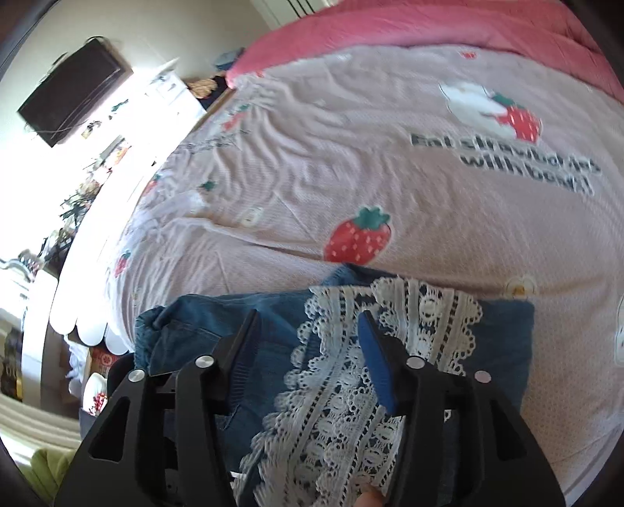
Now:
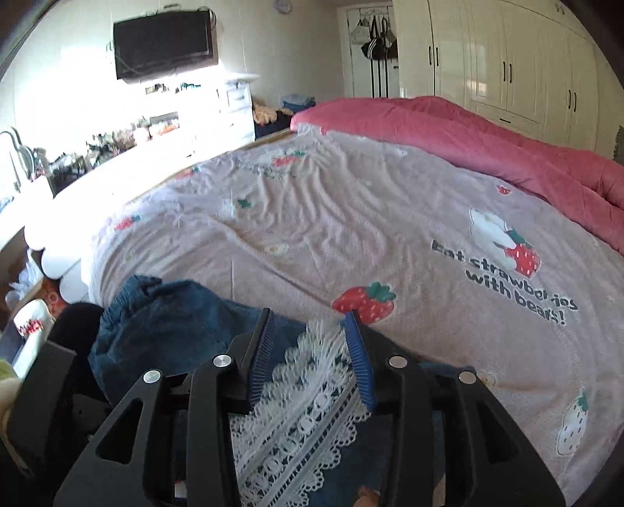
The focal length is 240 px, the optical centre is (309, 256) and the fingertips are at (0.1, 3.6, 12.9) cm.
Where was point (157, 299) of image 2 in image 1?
[164, 329]
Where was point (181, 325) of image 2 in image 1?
[192, 343]
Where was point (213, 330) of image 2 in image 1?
[217, 334]
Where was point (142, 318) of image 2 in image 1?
[160, 353]
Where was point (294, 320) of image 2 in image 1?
[290, 289]
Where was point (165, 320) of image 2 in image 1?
[178, 346]
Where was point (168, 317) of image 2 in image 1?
[179, 341]
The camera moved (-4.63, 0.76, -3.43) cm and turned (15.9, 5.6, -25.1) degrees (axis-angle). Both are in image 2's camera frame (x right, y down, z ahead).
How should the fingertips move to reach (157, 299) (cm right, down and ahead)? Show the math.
Match in image 1: (164, 329)
Lens distortion: too large to triangulate
Estimated depth ≈ 21.6 cm
Right of the camera ≈ -16.3 cm
Down from the camera ≈ 4.6 cm
From the fingertips = (right, down, depth) − fingertips = (-16.3, 4.6, 21.6) − (0.1, 3.6, 12.9) = (-16.4, 1.0, 8.7) cm
Between the fingers? no
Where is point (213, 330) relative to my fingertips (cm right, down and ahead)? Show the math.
Match in image 1: (217, 334)
Lens distortion: small
Without the rotation = (217, 334) rotated by (-15.9, -5.6, 25.1) degrees = (132, 358)
Disparity in x = 132 − 213 = -81 px
Pixels from centre = 132 − 309 = -177 px
Depth = (focal length × move right − pixels from centre × move ahead) ÷ disparity = (240 × (-4.63) − (-177) × (-3.43)) ÷ (-81) = (-1111.2 − 607.11) ÷ (-81) = -1718.31 ÷ (-81) = 21.2 cm
Right of the camera ≈ -9.3 cm
Down from the camera ≈ 7.1 cm
From the fingertips = (right, down, depth) − fingertips = (-9.3, 7.1, 21.2) − (0.1, 3.6, 12.9) = (-9.4, 3.5, 8.3) cm
Between the fingers? no
